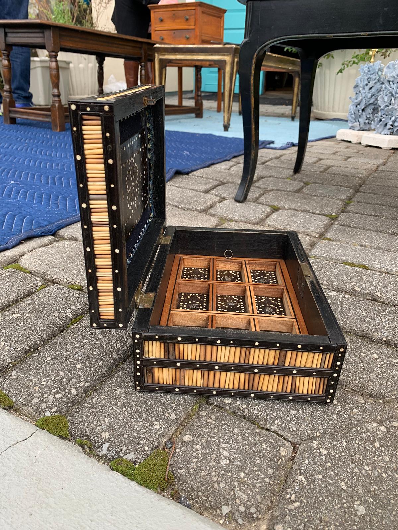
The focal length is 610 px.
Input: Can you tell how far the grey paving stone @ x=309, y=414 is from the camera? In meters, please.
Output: 0.641 meters
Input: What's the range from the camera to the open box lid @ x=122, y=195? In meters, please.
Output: 0.616 meters
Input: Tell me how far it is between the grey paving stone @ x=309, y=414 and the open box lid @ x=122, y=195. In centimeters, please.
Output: 30.1 centimeters
